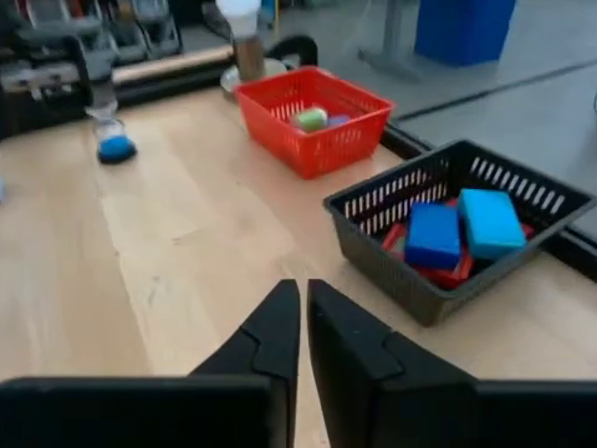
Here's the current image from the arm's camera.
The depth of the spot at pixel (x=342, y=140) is 40.2 cm.
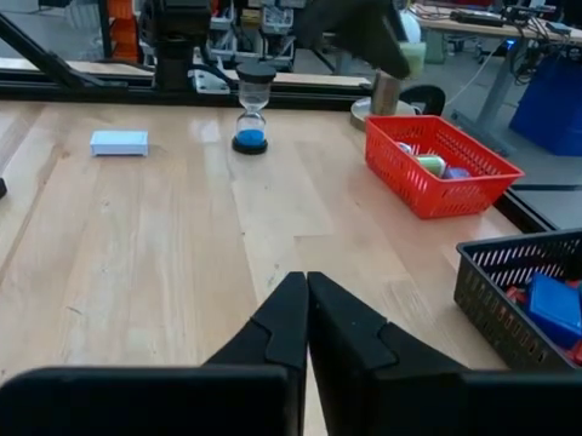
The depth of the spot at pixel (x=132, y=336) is 25.9 cm.
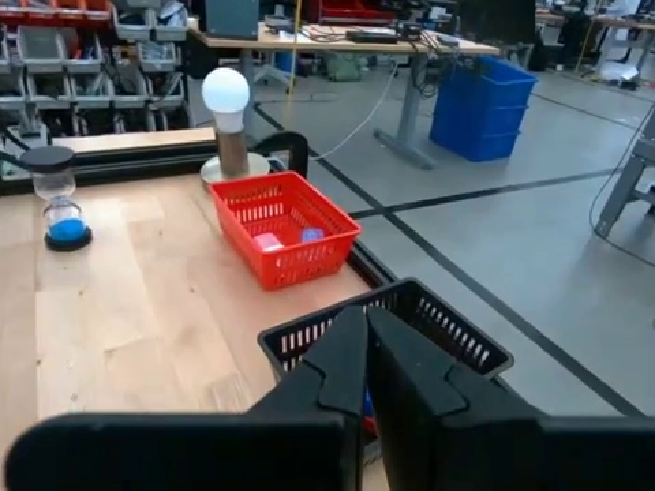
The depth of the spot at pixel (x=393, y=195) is 256.4 cm.
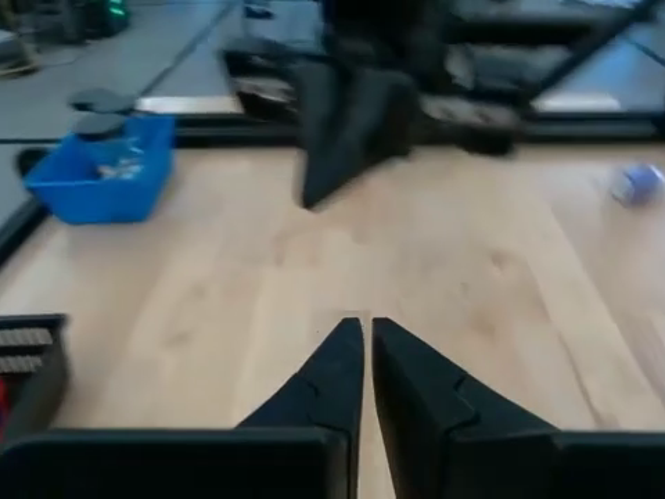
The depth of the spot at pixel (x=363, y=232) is 43.9 cm.
